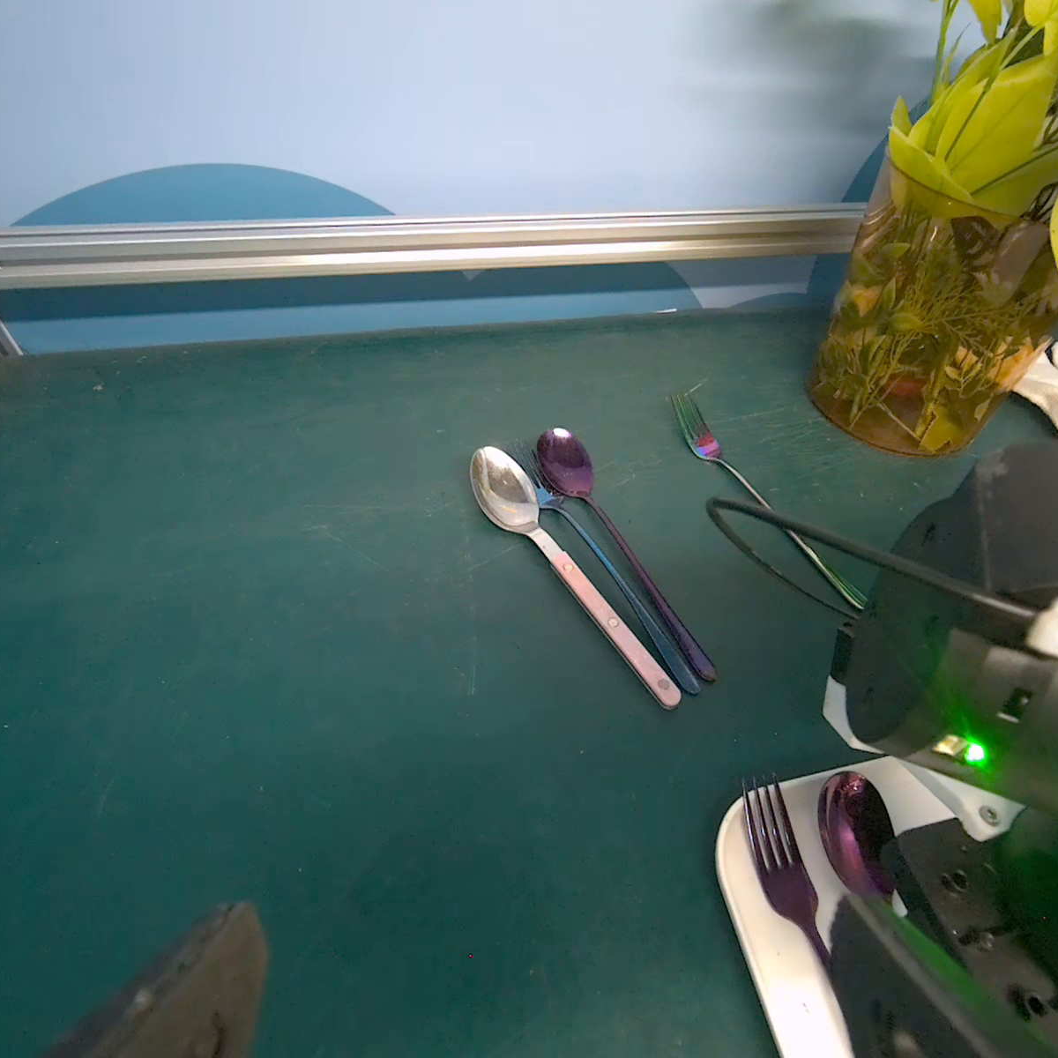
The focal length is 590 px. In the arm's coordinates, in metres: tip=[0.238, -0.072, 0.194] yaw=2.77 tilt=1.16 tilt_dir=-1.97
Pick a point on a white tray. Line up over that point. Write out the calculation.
White tray: pixel (801, 1008)
Spot straight below the gripper: (520, 1013)
Gap right in the image: about 0.116 m
Gap up in the image: about 0.001 m
Image right, in the arm's axes = (cos(yaw), sin(yaw)) = (cos(2.77), sin(2.77)) = (-0.932, 0.363)
Image up, in the arm's axes = (-sin(yaw), cos(yaw)) = (-0.363, -0.932)
Move = gap right * image right + gap up * image up = 0.116 * (-0.932, 0.363) + 0.001 * (-0.363, -0.932) = (-0.108, 0.041) m
Target = tip + move = (0.238, -0.072) + (-0.108, 0.041) = (0.130, -0.031) m
Distance to move = sqrt((-0.108)^2 + 0.041^2) = 0.116 m
Lined up already (within 0.02 m)? 0.116 >= 0.02, so no
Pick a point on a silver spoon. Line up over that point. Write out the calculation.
Silver spoon: pixel (502, 487)
Spot straight below the gripper: (520, 1013)
Gap right in the image: about -0.019 m
Gap up in the image: about 0.264 m
Image right, in the arm's axes = (cos(yaw), sin(yaw)) = (cos(2.77), sin(2.77)) = (-0.932, 0.363)
Image up, in the arm's axes = (-sin(yaw), cos(yaw)) = (-0.363, -0.932)
Move = gap right * image right + gap up * image up = -0.019 * (-0.932, 0.363) + 0.264 * (-0.363, -0.932) = (-0.078, -0.253) m
Target = tip + move = (0.238, -0.072) + (-0.078, -0.253) = (0.160, -0.325) m
Distance to move = sqrt((-0.078)^2 + (-0.253)^2) = 0.265 m
Lined up already (within 0.02 m)? 0.265 >= 0.02, so no
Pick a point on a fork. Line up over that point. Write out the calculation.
Fork: pixel (696, 431)
Spot straight below the gripper: (520, 1013)
Gap right in the image: about 0.128 m
Gap up in the image: about 0.344 m
Image right, in the arm's axes = (cos(yaw), sin(yaw)) = (cos(2.77), sin(2.77)) = (-0.932, 0.363)
Image up, in the arm's axes = (-sin(yaw), cos(yaw)) = (-0.363, -0.932)
Move = gap right * image right + gap up * image up = 0.128 * (-0.932, 0.363) + 0.344 * (-0.363, -0.932) = (-0.244, -0.274) m
Target = tip + move = (0.238, -0.072) + (-0.244, -0.274) = (-0.006, -0.346) m
Distance to move = sqrt((-0.244)^2 + (-0.274)^2) = 0.367 m
Lined up already (within 0.02 m)? 0.367 >= 0.02, so no
